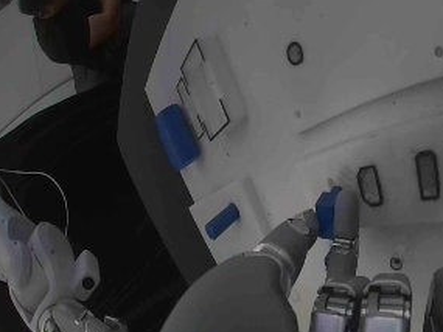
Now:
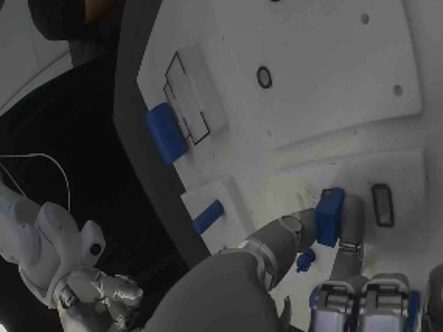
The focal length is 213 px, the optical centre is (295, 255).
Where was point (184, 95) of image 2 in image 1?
[199, 89]
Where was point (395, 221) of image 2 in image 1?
[441, 191]
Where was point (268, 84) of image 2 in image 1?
[298, 60]
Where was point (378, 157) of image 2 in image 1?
[421, 123]
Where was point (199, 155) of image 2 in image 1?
[212, 158]
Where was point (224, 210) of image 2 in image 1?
[239, 213]
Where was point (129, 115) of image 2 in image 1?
[135, 130]
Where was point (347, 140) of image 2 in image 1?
[385, 112]
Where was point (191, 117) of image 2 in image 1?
[207, 111]
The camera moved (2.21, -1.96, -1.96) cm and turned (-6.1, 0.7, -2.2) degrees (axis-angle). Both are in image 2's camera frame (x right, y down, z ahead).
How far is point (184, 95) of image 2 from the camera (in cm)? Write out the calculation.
Match in image 1: (199, 89)
Lens distortion: too large to triangulate
Depth by eye ≈ 16.4 cm
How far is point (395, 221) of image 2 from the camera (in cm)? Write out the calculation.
Match in image 1: (441, 191)
Lens distortion: too large to triangulate
Depth by eye ≈ 12.0 cm
